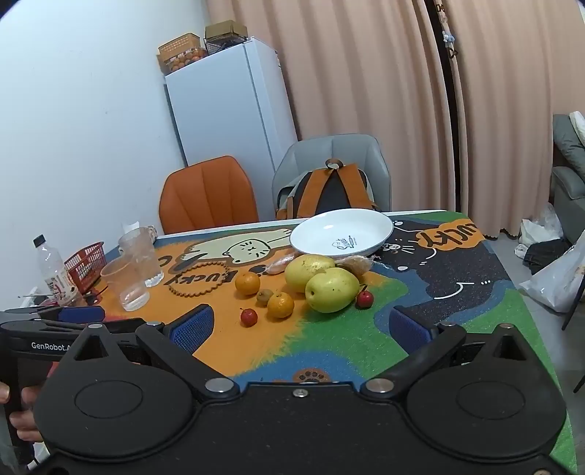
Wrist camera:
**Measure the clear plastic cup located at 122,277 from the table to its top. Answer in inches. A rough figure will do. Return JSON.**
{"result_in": 4}

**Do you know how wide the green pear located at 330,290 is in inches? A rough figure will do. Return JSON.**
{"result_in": 3}

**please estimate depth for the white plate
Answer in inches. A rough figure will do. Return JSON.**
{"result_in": 23}

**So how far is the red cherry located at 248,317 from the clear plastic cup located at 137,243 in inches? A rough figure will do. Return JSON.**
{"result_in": 13}

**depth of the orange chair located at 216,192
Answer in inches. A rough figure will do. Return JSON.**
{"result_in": 50}

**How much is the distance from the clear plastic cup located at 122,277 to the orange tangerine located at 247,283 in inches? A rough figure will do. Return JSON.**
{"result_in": 10}

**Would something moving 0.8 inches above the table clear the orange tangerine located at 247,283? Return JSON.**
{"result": false}

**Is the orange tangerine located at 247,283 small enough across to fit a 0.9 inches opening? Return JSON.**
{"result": false}

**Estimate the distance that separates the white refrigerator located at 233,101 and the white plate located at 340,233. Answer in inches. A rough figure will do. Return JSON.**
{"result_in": 38}

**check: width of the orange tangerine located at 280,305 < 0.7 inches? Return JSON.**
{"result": false}

